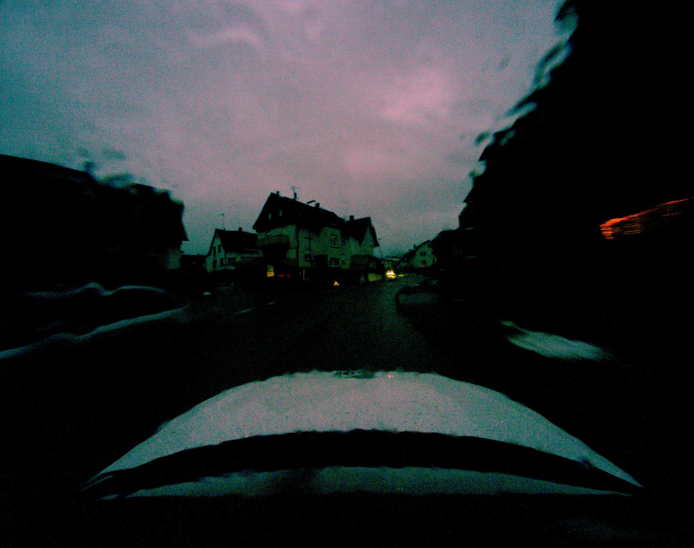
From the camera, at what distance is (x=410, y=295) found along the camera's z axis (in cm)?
1510

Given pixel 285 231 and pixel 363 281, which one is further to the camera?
pixel 363 281

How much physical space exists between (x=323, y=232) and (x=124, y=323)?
30.8 m

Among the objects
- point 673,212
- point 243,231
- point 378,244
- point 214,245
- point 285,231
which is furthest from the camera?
point 378,244

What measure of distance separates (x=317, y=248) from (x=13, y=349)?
3167 cm

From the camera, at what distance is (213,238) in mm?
50226

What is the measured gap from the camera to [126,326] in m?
3.50

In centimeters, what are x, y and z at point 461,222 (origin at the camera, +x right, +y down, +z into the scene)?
(1056, -477, 2491)

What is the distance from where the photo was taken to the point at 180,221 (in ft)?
69.7

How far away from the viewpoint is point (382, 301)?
1383 cm

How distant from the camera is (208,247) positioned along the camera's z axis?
5098 centimetres

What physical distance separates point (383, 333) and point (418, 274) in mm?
67043

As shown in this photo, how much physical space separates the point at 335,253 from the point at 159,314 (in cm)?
3055

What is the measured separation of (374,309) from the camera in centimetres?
1083

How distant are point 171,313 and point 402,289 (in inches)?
665

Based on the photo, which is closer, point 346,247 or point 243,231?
point 346,247

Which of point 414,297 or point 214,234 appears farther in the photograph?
point 214,234

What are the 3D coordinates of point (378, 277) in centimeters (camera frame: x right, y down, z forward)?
(501, 102, 4893)

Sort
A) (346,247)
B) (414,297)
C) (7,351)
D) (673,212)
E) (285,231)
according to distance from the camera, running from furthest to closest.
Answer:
1. (346,247)
2. (285,231)
3. (414,297)
4. (673,212)
5. (7,351)

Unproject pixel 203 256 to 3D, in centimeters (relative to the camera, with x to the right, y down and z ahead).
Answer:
(-3401, -368, 5955)

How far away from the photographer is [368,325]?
7.60 meters

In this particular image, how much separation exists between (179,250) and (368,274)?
1100 inches

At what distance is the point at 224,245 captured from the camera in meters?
47.5
